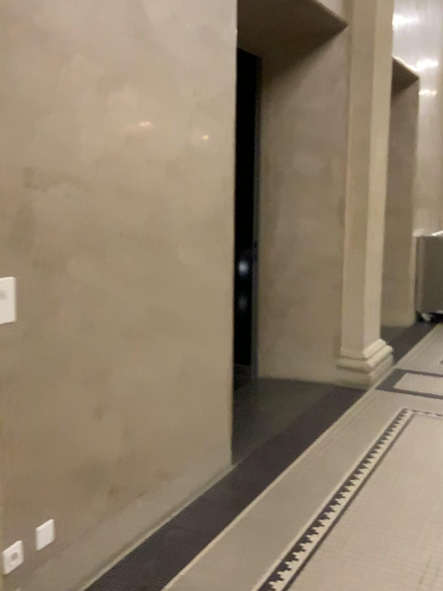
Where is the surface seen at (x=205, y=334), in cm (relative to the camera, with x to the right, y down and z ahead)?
(-8, 20, 329)

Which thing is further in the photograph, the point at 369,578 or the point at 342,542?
the point at 342,542

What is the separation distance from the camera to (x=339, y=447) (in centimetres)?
388

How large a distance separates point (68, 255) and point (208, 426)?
145 cm

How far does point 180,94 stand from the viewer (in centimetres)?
290

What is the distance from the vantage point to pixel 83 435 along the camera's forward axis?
8.19 feet

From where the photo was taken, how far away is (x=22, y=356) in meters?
2.16

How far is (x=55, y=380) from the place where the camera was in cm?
233

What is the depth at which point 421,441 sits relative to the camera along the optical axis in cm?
399

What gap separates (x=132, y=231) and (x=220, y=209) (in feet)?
2.52

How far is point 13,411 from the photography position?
2148mm

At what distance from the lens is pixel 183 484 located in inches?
127

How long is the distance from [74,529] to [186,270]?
1219 millimetres

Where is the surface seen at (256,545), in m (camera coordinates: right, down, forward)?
(0.15, 1.06, 2.81)

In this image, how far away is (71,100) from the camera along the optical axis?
2.26 m

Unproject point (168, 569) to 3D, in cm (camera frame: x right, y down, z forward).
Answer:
(-21, 109, 265)

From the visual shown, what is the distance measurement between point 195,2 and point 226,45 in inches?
12.5

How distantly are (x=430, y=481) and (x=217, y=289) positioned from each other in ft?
4.92

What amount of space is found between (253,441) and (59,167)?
2.29 metres
